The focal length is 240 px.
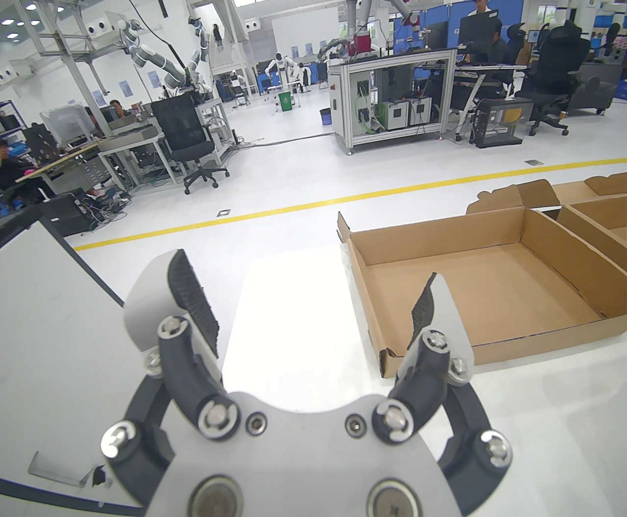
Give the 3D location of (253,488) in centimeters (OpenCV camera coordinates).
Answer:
(-1.2, 5.1, 4.9)

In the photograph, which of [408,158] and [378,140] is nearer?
[408,158]

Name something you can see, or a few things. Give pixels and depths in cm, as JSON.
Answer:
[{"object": "black swivel office chair", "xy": [187, 140], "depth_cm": 286.3}, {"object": "green bin", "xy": [283, 102], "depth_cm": 572.8}]

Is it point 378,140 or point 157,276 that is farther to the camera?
point 378,140

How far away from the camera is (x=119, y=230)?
2482mm

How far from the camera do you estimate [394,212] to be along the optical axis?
72.69 inches

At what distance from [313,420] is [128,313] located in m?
0.073

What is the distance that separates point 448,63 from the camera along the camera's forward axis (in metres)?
2.422

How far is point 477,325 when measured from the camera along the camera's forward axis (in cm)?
30.8

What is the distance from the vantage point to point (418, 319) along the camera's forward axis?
0.346ft

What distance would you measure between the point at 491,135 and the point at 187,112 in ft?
11.651

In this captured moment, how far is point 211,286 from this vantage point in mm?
1548

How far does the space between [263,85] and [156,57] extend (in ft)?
13.786

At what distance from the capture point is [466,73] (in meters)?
2.541

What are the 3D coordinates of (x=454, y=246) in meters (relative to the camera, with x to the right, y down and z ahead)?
(0.267, -0.026, 0.413)

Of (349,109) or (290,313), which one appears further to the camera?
(349,109)

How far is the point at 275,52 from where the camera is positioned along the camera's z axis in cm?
555.1

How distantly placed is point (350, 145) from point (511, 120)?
174.4 cm
